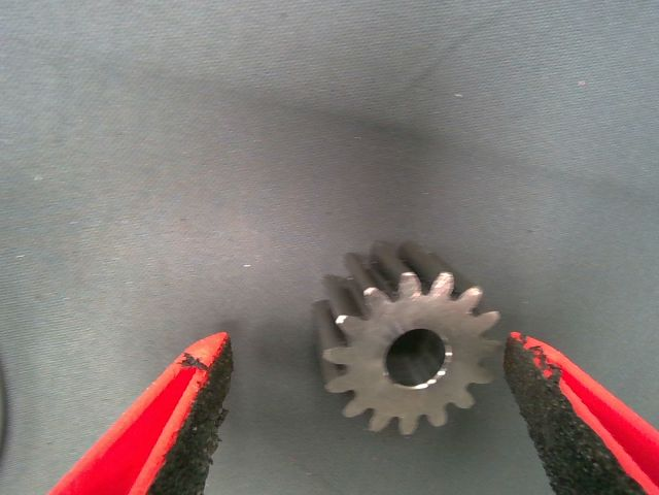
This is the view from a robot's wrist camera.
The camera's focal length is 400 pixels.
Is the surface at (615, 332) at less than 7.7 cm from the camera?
No.
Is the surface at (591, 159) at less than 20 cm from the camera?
Yes.
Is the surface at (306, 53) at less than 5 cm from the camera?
No.
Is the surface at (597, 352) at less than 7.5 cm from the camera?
No.
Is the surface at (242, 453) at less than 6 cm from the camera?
No.
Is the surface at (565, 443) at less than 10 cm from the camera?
Yes.
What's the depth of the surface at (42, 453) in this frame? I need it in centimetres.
Approx. 10.9 cm.
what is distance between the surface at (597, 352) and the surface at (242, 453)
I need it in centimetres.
Approx. 12.2 cm.
